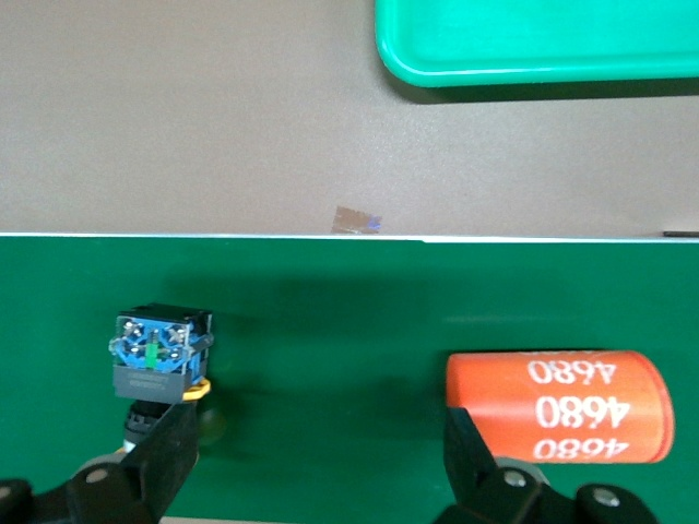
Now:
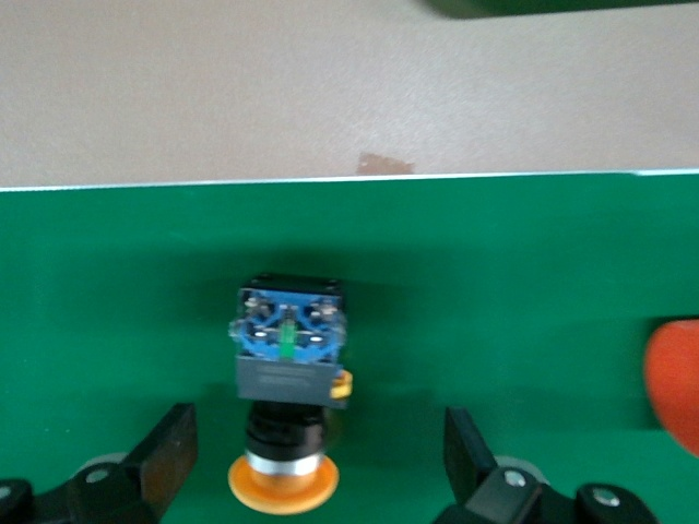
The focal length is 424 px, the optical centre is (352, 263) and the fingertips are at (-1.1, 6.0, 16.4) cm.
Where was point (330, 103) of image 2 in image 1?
[314, 166]
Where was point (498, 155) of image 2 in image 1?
[450, 212]
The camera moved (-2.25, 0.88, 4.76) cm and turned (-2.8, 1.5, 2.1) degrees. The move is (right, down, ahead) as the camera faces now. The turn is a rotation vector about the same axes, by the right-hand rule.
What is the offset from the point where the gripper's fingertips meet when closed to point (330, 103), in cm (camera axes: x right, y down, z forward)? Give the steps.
Match in image 1: (314, 166)
Lens distortion: small
Without the rotation = (314, 166) rotated by (2.8, -1.5, -2.1) degrees = (298, 145)
Shift in y = 145 - 103 = 42 px
Pixels from centre = 145 - 263 = -118 px
Depth = (focal length · move down - pixels from centre · move ahead) / shift = (424 · 0.88 - (-118) · 4.76) / 42 = (373.12 - (-561.68)) / 42 = 934.8 / 42 = 22.3 cm
Right of the camera = (x - centre x) · depth / focal length = (330 - 352) · 22.3 / 424 = -1.2 cm
Down from the camera = (y - centre y) · depth / focal length = (103 - 263) · 22.3 / 424 = -8.4 cm
From the fingertips = (right, down, depth) - fingertips = (-1.2, -8.4, 22.3) - (-1.1, 6.0, 16.4) = (-0.1, -14.4, 5.9) cm
Would the fingertips close on that exact spot? no
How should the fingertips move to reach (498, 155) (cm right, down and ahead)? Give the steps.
Match in image 1: (450, 212)
Lens distortion: small
Without the rotation = (450, 212) rotated by (2.8, -1.5, -2.1) degrees = (437, 188)
Shift in x = 437 - 498 = -61 px
Pixels from centre = 437 - 352 = 85 px
Depth = (focal length · move right - pixels from centre · move ahead) / shift = (424 · (-2.25) - 85 · 4.76) / (-61) = (-954 - 404.6) / (-61) = -1358.6 / (-61) = 22.3 cm
Right of the camera = (x - centre x) · depth / focal length = (498 - 352) · 22.3 / 424 = 7.7 cm
Down from the camera = (y - centre y) · depth / focal length = (155 - 263) · 22.3 / 424 = -5.7 cm
From the fingertips = (right, down, depth) - fingertips = (7.7, -5.7, 22.3) - (-1.1, 6.0, 16.4) = (8.8, -11.7, 5.9) cm
Would the fingertips close on that exact spot? no
